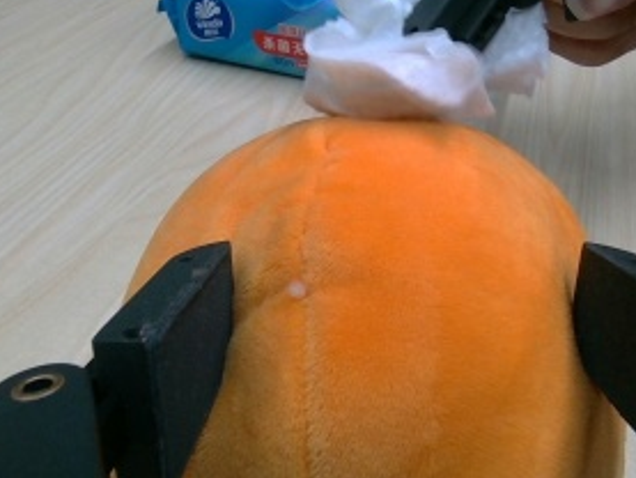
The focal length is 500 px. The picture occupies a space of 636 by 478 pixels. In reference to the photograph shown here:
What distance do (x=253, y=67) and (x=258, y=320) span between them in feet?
0.922

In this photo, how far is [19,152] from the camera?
27.7 centimetres

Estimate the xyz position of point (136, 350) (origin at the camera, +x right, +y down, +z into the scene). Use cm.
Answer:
(-2.3, 1.4, 6.4)

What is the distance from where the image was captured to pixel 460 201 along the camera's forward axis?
0.091m

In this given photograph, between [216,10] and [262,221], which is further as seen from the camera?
[216,10]

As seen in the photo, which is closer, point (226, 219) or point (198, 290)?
point (198, 290)

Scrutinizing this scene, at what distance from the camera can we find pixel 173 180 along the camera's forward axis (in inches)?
10.08

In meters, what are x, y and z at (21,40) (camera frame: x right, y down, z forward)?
(-0.211, -0.142, 0.374)

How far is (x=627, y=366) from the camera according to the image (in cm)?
7.7

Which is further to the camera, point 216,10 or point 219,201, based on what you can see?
point 216,10

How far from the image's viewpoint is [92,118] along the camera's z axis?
0.980 feet

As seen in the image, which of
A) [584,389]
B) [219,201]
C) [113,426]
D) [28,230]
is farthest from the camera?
[28,230]

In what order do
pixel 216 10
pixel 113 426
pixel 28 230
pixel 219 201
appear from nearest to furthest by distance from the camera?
pixel 113 426, pixel 219 201, pixel 28 230, pixel 216 10

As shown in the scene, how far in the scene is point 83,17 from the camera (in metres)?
0.400

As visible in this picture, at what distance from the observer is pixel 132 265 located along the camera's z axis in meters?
0.217

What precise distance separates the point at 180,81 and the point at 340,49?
9.25 inches

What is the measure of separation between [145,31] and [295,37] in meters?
0.145

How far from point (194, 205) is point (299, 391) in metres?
0.054

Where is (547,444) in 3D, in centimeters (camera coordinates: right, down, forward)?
(3.7, 3.4, 7.8)

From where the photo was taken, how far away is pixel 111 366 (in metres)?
0.066

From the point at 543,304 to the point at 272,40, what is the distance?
263 mm

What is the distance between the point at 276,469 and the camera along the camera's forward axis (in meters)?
0.076

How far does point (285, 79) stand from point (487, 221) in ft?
0.854
